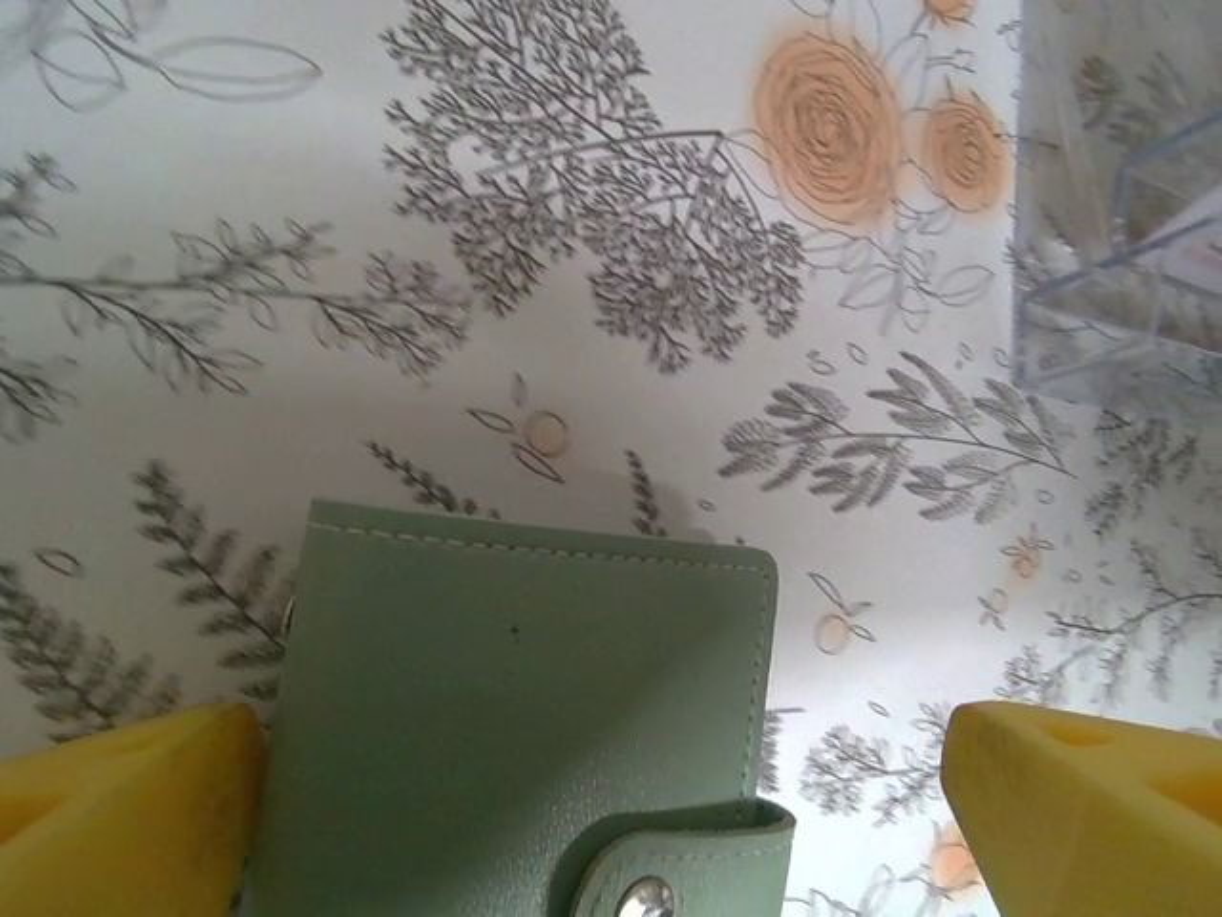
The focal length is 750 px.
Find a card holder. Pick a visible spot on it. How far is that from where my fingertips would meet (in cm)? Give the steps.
Where the fingertips would meet: pixel (631, 732), depth ≈ 9.4 cm
Card holder: pixel (518, 709), depth ≈ 9.9 cm
Forward = object depth − fingertip depth = 9.9 − 9.4 = 0.5 cm
Right of the fingertips ≈ -1.5 cm
Down from the fingertips ≈ -0.1 cm
Distance = √(forward² + right² + down²) = √(0.5² + (-1.5)² + (-0.1)²) = 1.6 cm
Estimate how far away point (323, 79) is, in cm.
10.8
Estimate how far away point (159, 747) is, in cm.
7.2
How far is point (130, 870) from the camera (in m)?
0.06
